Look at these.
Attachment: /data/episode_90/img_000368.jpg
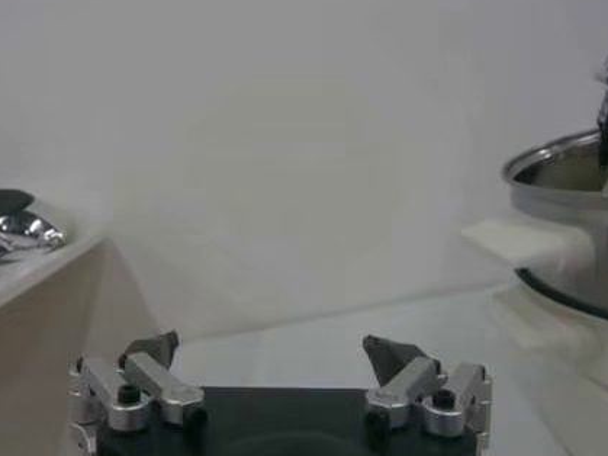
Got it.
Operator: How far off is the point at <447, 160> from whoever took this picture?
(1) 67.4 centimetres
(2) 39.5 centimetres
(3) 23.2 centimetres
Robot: 1
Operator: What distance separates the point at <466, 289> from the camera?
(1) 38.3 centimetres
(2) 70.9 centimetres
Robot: 2
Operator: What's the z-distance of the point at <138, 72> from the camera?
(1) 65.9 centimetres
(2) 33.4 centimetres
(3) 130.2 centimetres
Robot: 1
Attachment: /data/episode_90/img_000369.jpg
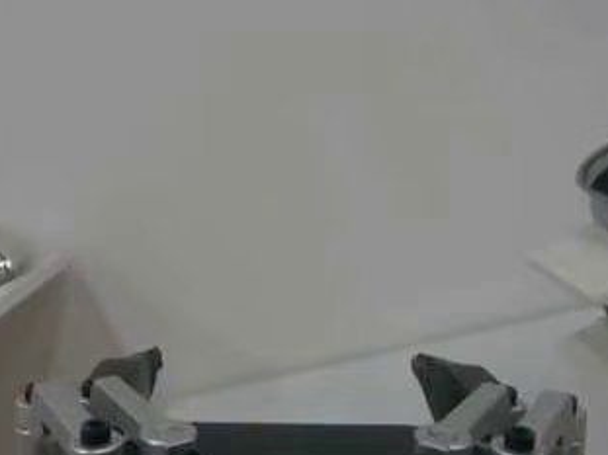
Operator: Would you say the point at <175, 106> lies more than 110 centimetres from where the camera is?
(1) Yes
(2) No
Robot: 2
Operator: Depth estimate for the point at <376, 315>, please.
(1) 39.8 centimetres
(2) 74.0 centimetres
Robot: 2
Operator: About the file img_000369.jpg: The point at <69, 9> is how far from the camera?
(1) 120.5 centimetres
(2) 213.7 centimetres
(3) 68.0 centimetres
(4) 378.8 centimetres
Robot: 3
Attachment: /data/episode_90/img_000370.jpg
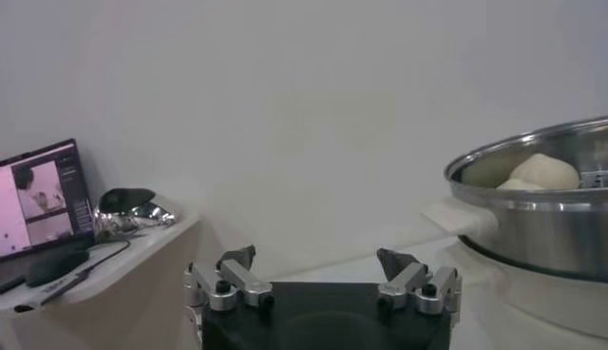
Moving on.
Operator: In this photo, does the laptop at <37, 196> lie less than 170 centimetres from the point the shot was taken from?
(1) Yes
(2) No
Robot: 1
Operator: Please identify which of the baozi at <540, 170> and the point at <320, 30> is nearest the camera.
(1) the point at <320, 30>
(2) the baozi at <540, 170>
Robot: 2
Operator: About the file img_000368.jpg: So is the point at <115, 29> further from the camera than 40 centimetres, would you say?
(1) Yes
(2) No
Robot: 1
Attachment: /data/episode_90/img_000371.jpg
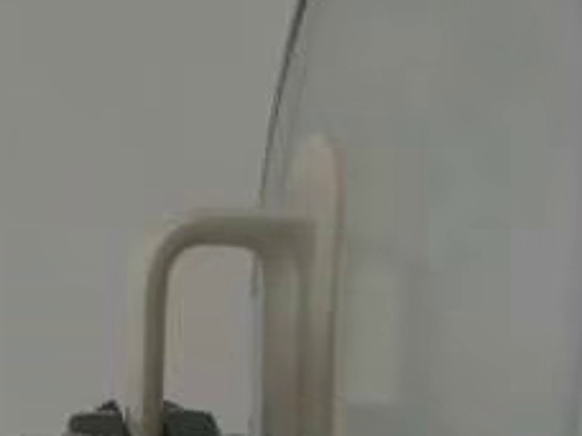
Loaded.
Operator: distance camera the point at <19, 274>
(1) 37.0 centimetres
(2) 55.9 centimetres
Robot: 2
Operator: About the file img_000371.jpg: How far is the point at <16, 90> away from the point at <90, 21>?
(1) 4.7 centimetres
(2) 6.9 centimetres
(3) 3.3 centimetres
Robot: 2
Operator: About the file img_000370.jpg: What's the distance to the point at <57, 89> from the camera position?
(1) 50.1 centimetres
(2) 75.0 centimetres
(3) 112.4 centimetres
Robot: 2
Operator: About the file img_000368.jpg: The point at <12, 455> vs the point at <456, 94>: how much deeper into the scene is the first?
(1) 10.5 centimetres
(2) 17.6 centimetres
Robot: 2
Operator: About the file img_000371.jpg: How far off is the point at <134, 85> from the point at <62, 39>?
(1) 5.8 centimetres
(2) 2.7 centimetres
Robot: 1
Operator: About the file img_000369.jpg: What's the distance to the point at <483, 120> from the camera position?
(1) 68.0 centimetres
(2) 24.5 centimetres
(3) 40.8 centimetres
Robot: 1
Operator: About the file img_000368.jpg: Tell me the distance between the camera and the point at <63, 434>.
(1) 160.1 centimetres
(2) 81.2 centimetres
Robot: 2
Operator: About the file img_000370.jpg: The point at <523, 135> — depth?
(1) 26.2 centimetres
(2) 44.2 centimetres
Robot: 2
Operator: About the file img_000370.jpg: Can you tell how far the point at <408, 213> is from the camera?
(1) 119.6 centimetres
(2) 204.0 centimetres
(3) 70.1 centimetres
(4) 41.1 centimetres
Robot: 3
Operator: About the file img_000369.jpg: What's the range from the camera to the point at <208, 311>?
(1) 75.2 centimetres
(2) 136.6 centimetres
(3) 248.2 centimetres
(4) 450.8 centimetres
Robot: 1
